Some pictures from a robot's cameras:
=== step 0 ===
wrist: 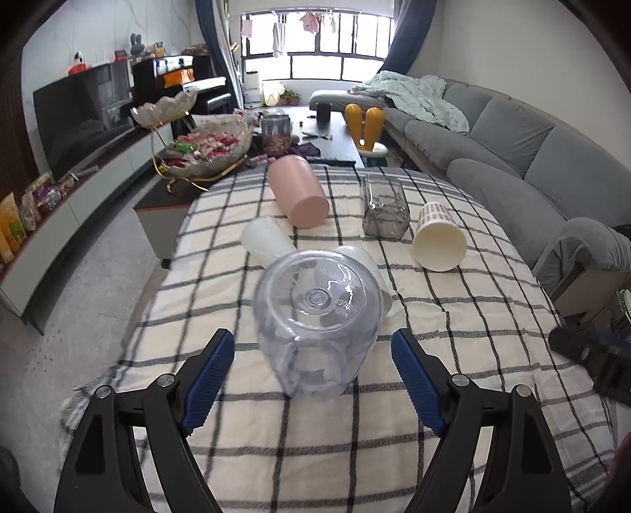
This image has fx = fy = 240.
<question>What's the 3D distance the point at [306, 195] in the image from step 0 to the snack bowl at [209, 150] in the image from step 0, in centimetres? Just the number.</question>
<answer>46</answer>
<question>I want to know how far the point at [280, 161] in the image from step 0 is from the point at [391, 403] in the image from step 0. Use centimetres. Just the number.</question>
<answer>35</answer>
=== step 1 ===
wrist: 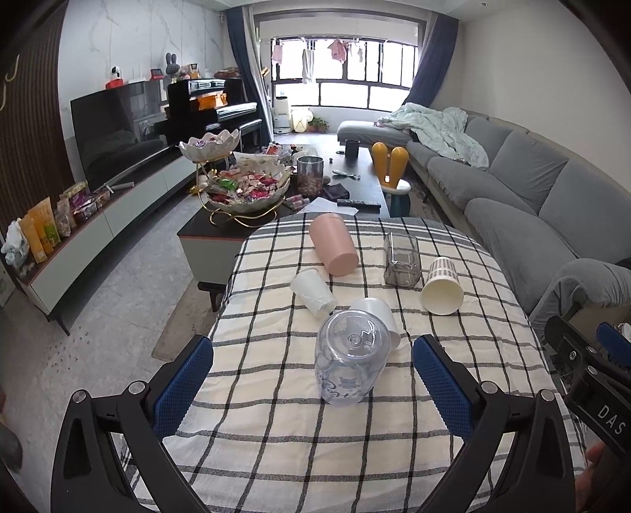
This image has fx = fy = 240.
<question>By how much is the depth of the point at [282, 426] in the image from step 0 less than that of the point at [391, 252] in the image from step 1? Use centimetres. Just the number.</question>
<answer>25</answer>
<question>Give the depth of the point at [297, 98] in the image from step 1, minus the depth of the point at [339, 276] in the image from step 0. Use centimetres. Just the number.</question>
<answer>372</answer>
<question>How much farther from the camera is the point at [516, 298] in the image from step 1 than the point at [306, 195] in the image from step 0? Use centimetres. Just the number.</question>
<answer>33</answer>
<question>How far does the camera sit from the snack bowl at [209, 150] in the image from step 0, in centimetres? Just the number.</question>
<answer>58</answer>
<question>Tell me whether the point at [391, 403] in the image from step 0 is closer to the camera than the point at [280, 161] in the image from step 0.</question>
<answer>Yes</answer>
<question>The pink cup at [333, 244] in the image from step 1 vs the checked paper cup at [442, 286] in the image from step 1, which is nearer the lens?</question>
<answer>checked paper cup</answer>
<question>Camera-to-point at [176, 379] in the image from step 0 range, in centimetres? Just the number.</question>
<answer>7</answer>
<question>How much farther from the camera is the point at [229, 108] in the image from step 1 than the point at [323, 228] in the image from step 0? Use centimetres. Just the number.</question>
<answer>165</answer>
